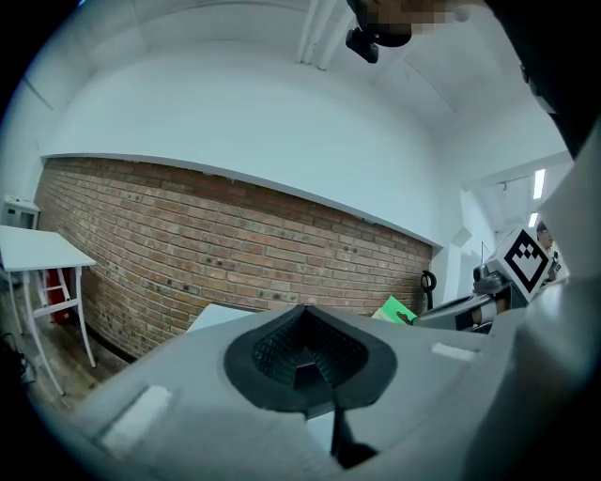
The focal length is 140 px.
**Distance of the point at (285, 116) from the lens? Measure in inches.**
27.3 in

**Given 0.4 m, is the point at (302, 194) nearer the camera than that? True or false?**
false

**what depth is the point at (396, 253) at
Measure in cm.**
102.0 cm

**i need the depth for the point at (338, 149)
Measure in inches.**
30.4 in

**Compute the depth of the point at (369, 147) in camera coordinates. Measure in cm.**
85.3 cm

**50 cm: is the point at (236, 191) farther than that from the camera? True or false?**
true

